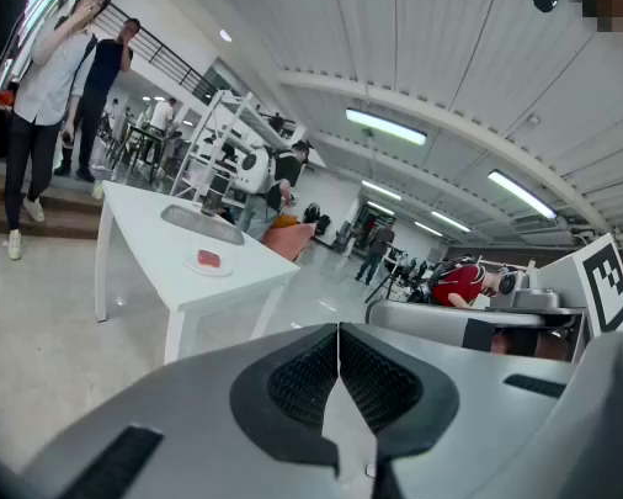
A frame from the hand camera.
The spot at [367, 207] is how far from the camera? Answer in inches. ~186.2 inches
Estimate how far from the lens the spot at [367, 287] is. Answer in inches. ~157.9 inches
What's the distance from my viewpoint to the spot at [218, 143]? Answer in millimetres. ~1917 millimetres
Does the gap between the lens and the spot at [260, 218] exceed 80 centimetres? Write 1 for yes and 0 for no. 1
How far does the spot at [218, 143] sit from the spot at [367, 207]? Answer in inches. ~151.3 inches
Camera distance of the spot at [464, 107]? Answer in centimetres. ~127.4 centimetres
